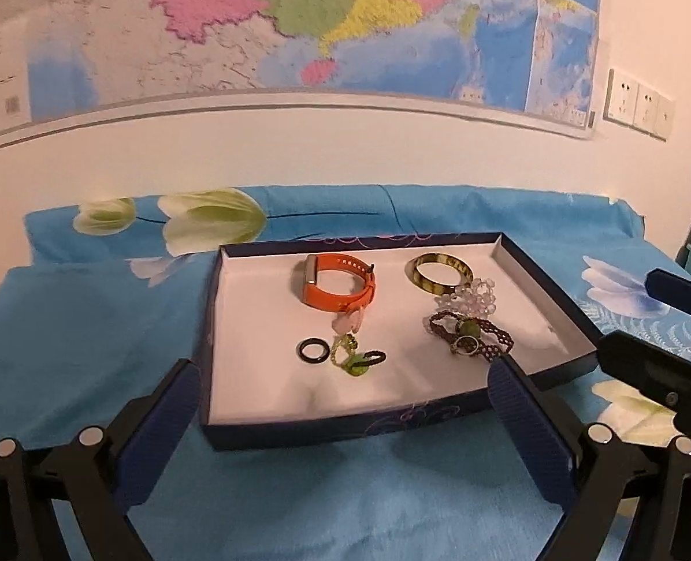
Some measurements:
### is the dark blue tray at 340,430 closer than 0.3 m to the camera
Yes.

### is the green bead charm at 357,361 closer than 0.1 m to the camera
No.

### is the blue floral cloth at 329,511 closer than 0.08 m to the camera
No.

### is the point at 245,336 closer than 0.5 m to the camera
Yes.

